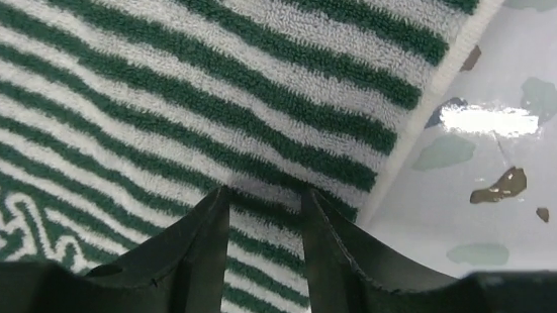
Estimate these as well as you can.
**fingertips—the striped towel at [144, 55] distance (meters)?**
0.068 meters

